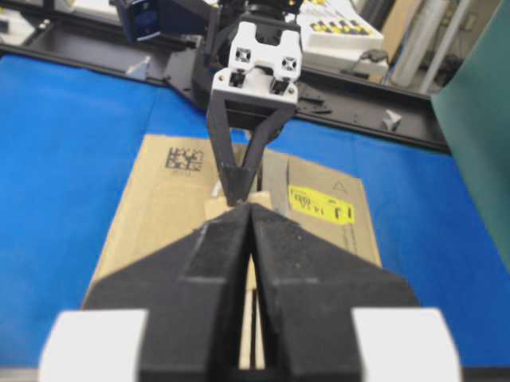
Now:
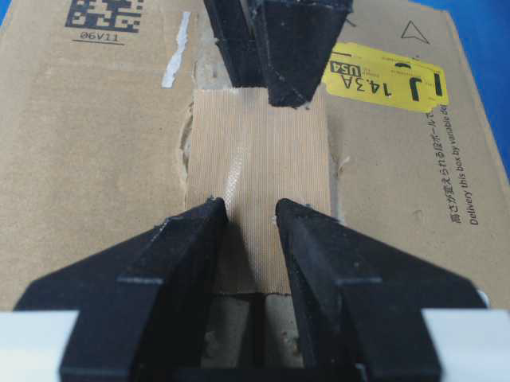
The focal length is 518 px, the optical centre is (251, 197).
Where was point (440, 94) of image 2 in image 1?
[350, 217]
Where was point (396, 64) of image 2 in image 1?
[328, 200]
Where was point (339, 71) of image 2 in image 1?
[299, 199]
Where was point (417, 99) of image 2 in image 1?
[337, 218]
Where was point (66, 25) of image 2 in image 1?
[165, 166]
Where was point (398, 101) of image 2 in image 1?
[327, 217]
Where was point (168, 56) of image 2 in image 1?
[214, 182]
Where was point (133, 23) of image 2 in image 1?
[198, 167]
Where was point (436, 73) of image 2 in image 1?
[349, 207]
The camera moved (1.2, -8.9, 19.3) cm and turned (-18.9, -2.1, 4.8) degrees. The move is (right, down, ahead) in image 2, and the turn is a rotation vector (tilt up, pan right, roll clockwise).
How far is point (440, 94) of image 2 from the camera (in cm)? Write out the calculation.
In image 1: (350, 217)
Lens distortion: small
Without the rotation = (350, 217) rotated by (18.9, 2.1, -4.8) degrees = (369, 31)
Parallax in x = 369 - 440 = -71 px
Pixels from centre = 369 - 251 = 118 px
Depth = (focal length * move right - pixels from centre * move ahead) / parallax = (518 * 1.2 - 118 * 19.3) / (-71) = (621.6 - 2277.4) / (-71) = -1655.8 / (-71) = 23.3 cm
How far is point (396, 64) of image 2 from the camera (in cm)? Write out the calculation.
In image 1: (328, 200)
Lens distortion: small
Without the rotation = (328, 200) rotated by (18.9, 2.1, -4.8) degrees = (345, 15)
Parallax in x = 345 - 396 = -51 px
Pixels from centre = 345 - 251 = 94 px
Depth = (focal length * move right - pixels from centre * move ahead) / parallax = (518 * 1.2 - 94 * 19.3) / (-51) = (621.6 - 1814.2) / (-51) = -1192.6 / (-51) = 23.4 cm
